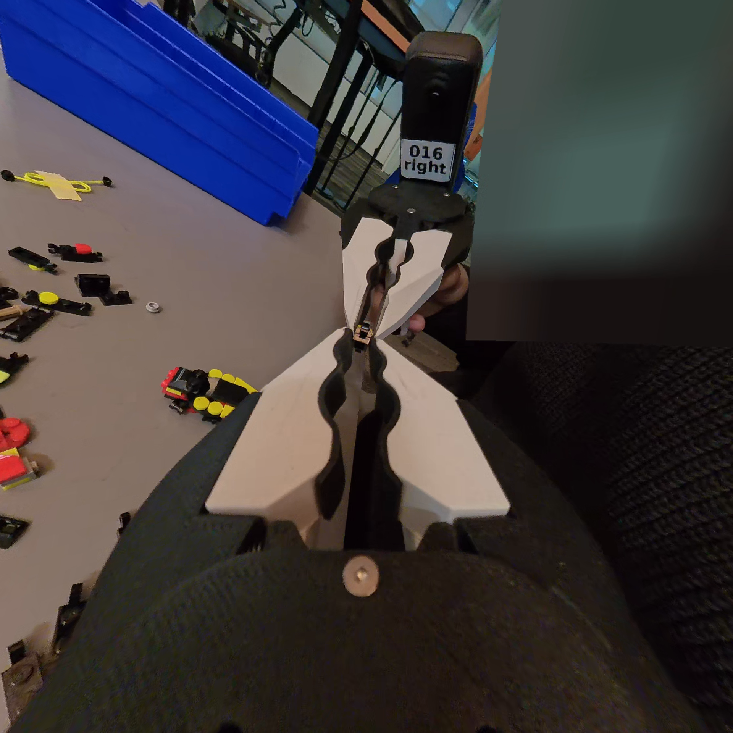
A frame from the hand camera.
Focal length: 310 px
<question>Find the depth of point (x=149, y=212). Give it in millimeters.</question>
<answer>291 millimeters</answer>
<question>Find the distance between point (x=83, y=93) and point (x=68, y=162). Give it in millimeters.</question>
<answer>102 millimeters</answer>
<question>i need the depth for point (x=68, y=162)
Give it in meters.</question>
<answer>0.273 meters</answer>
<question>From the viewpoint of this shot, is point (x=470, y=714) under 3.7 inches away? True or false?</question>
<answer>true</answer>
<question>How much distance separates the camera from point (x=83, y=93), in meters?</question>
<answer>0.308 meters</answer>
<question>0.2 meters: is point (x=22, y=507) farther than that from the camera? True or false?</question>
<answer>false</answer>
